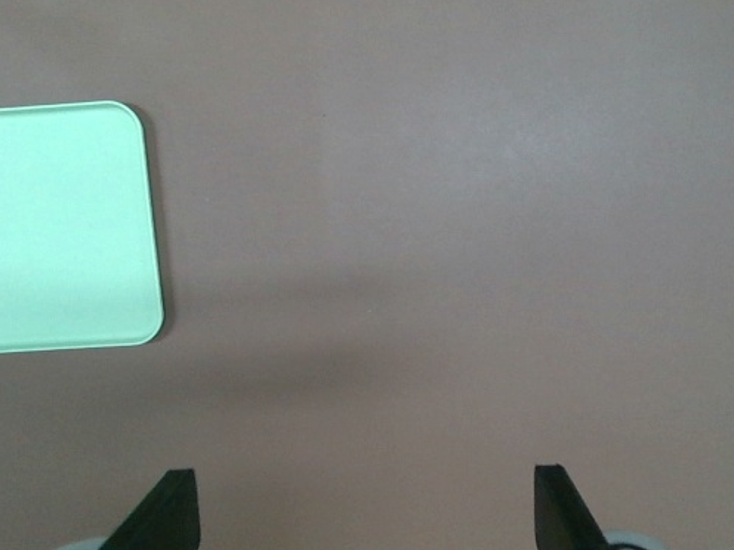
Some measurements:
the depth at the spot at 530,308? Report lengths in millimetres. around 623 mm
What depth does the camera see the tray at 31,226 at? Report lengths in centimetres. around 65.1 cm
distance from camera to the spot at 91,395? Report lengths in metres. around 0.681 m
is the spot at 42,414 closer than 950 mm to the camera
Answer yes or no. yes
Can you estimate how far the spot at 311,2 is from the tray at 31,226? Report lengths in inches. around 15.4 in
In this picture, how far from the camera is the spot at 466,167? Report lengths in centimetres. around 60.9 cm
